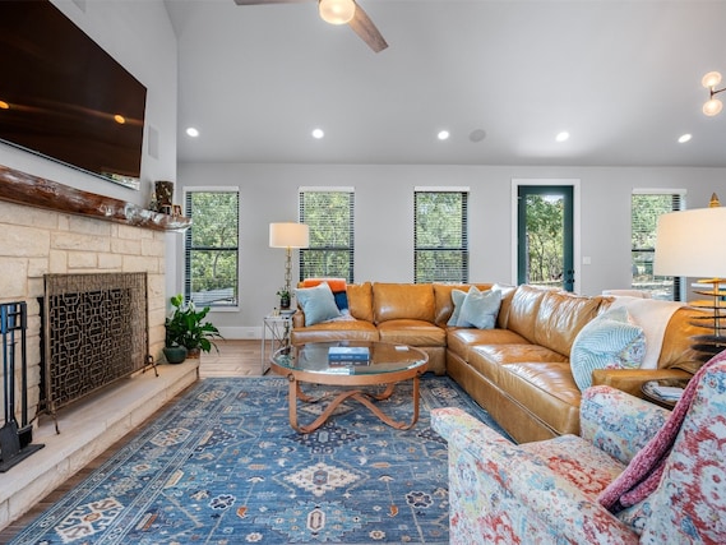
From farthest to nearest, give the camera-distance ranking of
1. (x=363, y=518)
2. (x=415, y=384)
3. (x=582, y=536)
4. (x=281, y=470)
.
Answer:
1. (x=415, y=384)
2. (x=281, y=470)
3. (x=363, y=518)
4. (x=582, y=536)

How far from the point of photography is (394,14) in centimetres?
369

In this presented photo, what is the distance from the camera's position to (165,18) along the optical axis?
11.4ft

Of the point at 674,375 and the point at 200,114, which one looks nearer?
the point at 674,375

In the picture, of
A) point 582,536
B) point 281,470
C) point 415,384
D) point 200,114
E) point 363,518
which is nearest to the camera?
point 582,536

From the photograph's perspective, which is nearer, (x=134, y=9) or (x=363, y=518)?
(x=363, y=518)

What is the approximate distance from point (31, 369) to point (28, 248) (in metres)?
0.66

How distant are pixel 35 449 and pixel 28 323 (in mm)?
656

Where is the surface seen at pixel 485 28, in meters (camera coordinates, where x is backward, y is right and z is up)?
(-3.85, 1.22, 2.45)

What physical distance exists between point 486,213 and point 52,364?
5.22m

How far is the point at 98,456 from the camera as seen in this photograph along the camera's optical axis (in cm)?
203

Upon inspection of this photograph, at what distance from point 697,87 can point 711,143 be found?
1.21 metres

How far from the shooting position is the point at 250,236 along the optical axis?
5.43 metres

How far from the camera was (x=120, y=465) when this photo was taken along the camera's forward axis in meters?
1.94

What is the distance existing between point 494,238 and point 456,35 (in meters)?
2.76

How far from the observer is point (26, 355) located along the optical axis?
1785 mm

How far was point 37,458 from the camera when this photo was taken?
5.43 ft

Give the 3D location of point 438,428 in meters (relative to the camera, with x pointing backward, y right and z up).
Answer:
(-1.28, 0.25, -0.52)

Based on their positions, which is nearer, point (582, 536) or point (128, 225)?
point (582, 536)

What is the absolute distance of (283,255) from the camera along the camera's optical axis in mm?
5424

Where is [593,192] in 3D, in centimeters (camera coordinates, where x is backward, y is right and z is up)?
(-568, 336, 117)

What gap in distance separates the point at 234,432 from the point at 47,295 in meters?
1.32

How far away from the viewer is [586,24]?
153 inches
